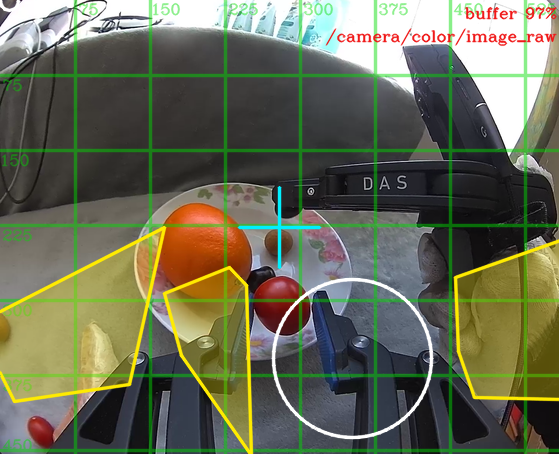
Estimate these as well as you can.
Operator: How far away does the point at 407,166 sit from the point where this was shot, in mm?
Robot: In camera coordinates, the point at 407,166 has a depth of 86 mm.
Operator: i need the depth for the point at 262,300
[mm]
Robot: The point at 262,300 has a depth from the camera of 116 mm.
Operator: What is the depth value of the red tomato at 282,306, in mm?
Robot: From the lens, the red tomato at 282,306 is about 113 mm away.
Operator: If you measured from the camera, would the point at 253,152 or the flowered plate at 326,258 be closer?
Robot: Checking the point at 253,152 against the flowered plate at 326,258, the one with less depth is the flowered plate at 326,258.
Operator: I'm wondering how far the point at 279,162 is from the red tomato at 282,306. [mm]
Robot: The direct distance between the red tomato at 282,306 and the point at 279,162 works out to 249 mm.
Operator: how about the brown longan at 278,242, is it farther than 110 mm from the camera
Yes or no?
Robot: Yes.
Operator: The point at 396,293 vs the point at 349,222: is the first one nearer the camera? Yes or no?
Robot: Yes.
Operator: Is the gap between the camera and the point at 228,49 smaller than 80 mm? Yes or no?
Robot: No.
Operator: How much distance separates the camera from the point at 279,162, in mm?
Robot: The depth of the point at 279,162 is 324 mm.
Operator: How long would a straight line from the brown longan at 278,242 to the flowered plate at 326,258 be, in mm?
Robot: The brown longan at 278,242 and the flowered plate at 326,258 sit about 46 mm from each other.
